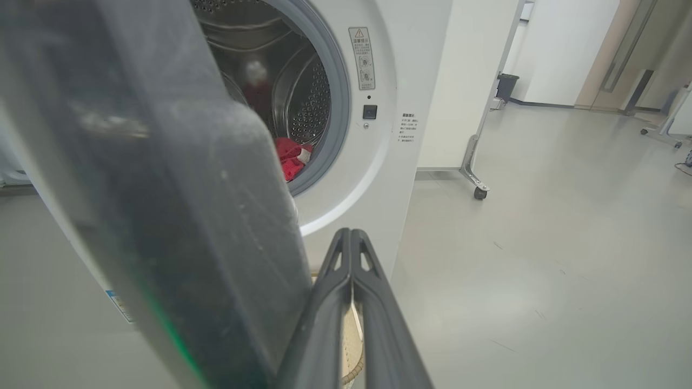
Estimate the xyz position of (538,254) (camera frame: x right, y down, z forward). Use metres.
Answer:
(0.727, 0.184, 0.991)

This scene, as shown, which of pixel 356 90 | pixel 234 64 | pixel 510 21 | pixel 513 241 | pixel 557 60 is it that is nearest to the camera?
pixel 356 90

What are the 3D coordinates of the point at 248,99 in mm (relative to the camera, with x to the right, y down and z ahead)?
(-241, -262, 637)

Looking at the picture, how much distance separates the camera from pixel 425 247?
927 millimetres

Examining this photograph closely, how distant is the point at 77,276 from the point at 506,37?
4.659 ft

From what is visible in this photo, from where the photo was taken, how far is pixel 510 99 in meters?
2.771

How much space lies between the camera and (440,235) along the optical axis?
3.291 feet

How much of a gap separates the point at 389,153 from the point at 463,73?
2.349 feet

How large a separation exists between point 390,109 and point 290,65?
36.5 centimetres

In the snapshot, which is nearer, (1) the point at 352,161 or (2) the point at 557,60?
(1) the point at 352,161

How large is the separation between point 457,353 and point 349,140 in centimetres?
55.9

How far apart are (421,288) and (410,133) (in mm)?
524

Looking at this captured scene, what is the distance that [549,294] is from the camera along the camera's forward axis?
83.1 centimetres

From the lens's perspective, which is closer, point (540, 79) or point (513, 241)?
point (513, 241)

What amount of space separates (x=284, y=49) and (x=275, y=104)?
0.125 m

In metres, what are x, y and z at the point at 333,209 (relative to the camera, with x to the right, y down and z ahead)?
(-0.025, 0.006, 0.463)

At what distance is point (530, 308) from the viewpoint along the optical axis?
2.529 feet

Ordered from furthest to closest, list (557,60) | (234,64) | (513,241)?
1. (557,60)
2. (513,241)
3. (234,64)

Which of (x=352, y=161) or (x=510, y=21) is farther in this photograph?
(x=510, y=21)

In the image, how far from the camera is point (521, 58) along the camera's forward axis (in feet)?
8.404

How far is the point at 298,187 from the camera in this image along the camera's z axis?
1.487 feet

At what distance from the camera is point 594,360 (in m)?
0.655

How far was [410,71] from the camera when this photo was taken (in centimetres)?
35.2
